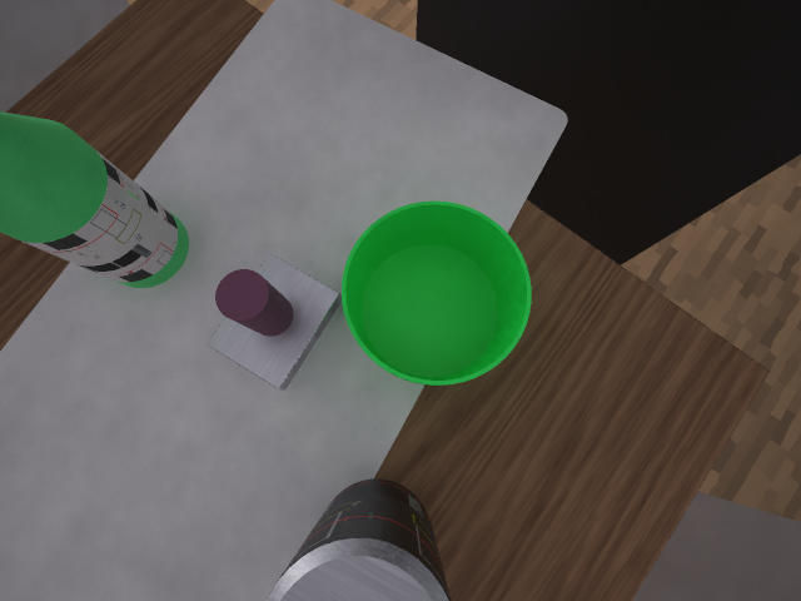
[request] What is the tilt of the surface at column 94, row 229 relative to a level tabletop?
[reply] 90°
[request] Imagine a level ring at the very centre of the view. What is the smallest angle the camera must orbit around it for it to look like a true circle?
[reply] 13°
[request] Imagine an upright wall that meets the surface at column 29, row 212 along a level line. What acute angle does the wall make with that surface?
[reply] 29°
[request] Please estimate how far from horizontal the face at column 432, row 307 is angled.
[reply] 0°
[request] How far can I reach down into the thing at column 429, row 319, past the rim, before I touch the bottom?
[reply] 2 in
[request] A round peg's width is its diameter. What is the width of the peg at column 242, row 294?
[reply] 1 in
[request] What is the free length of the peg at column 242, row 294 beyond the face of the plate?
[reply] 2 in
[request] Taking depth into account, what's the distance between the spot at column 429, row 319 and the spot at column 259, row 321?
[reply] 4 in
